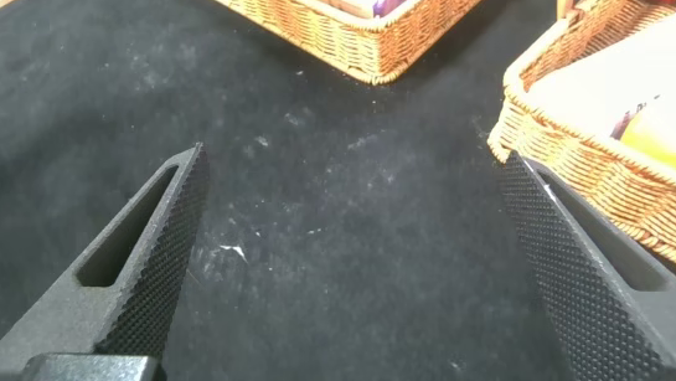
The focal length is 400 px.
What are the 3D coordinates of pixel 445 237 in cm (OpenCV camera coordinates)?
(7.7, 3.4, 29.1)

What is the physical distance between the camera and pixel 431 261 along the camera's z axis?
28.4cm

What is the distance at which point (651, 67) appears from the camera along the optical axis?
0.267 meters

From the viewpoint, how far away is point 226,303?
291 millimetres

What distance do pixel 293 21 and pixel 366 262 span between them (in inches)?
9.96

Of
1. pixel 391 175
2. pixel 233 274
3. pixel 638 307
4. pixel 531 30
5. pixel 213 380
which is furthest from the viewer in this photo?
pixel 531 30

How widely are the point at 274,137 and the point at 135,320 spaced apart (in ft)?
0.969

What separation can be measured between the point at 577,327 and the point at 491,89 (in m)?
0.299

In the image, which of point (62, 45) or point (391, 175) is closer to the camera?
point (391, 175)

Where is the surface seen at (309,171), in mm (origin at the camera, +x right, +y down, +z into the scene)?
(-24, -16, 339)

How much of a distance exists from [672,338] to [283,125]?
1.081 ft

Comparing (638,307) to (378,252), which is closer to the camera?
(638,307)

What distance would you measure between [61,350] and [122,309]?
0.011 m

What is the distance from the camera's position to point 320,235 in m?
0.307

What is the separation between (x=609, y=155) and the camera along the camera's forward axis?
241mm

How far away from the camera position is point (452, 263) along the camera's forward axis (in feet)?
0.920

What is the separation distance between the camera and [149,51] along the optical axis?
46.3 cm

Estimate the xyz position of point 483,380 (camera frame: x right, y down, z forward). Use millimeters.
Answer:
(86, 112, 242)

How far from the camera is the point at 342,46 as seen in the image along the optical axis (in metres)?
0.371

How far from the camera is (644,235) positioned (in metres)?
0.267

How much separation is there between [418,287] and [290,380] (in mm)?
103

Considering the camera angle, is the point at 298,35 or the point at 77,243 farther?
the point at 298,35

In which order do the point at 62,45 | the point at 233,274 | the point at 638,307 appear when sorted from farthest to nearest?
the point at 62,45
the point at 233,274
the point at 638,307
